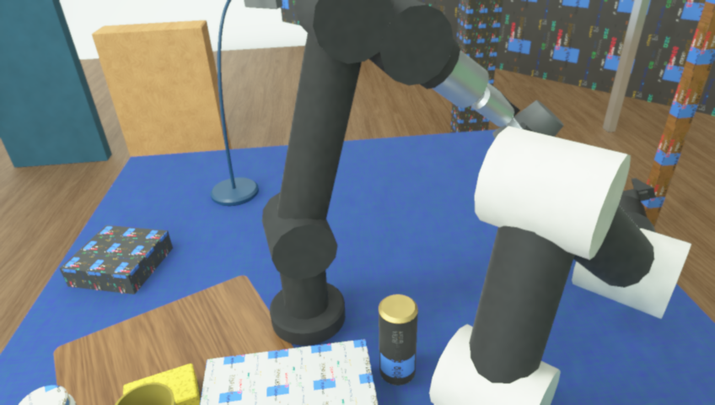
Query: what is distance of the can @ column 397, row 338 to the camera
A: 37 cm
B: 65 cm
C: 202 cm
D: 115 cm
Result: B: 65 cm
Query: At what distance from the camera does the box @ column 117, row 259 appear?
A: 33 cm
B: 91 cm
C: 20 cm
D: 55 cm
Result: B: 91 cm
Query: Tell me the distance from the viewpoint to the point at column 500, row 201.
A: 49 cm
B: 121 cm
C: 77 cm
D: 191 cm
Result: A: 49 cm
